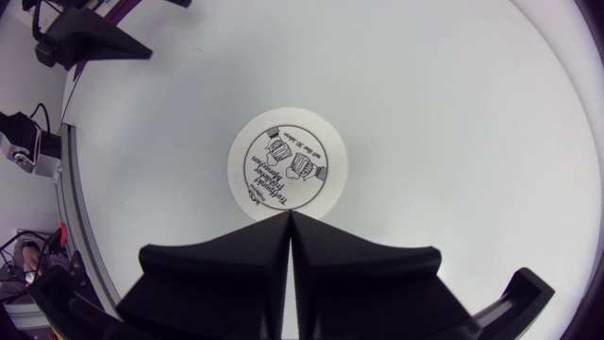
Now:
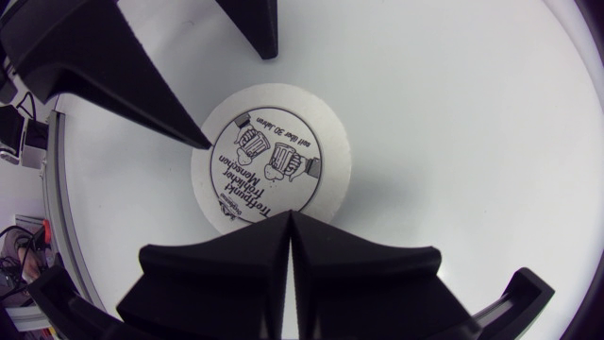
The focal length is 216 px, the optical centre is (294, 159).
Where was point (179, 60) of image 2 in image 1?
[194, 81]
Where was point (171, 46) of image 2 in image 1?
[184, 69]
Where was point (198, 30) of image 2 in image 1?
[207, 56]
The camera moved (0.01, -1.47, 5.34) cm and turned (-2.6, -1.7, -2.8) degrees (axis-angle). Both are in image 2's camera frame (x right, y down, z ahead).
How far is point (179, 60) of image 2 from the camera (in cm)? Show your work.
Same point in image 1: (194, 81)
Lens distortion: too large to triangulate
Depth by eye ≈ 15.5 cm
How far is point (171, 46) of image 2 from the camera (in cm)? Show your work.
Same point in image 1: (184, 69)
Lens distortion: too large to triangulate
Depth by eye ≈ 16.3 cm
